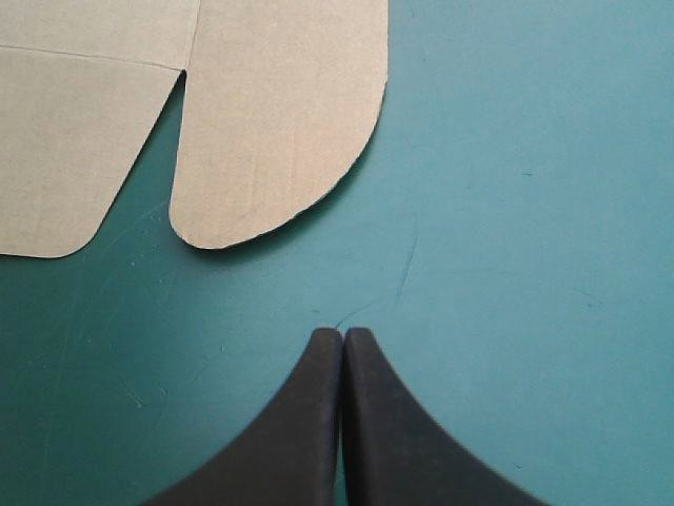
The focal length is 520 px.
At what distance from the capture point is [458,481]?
0.065m

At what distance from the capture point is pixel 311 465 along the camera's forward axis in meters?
0.067

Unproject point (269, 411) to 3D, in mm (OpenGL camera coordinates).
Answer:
(-11, -29, -83)

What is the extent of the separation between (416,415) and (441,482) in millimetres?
18

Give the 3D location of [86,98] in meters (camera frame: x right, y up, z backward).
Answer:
(-0.110, 0.057, -0.232)

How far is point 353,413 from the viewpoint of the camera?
89 millimetres

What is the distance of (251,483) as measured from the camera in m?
0.063

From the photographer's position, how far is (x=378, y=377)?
9.4 centimetres

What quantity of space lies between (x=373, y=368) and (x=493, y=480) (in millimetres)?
35

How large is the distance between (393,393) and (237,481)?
34 mm

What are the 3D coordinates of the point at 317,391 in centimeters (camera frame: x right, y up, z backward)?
(-0.3, -2.8, -8.9)

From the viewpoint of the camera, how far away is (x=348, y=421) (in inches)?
3.72

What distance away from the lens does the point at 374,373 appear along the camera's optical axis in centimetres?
9.5

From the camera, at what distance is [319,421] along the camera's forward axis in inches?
3.15

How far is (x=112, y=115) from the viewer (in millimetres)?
229
